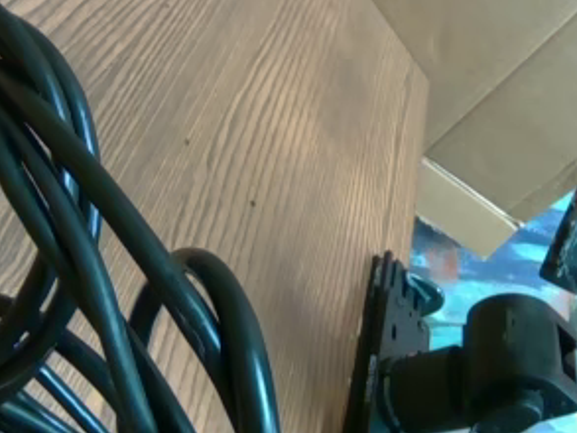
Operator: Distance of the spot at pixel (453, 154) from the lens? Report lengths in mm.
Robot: roughly 1026 millimetres
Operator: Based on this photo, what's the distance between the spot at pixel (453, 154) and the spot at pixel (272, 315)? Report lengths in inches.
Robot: roughly 25.1 inches
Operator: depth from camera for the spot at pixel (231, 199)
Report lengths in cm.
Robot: roughly 49.0 centimetres
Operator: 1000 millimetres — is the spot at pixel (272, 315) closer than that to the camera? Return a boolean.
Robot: true
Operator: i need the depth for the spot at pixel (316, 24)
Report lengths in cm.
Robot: roughly 71.9 centimetres
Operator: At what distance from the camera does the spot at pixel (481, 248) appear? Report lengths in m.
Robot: roughly 1.138 metres
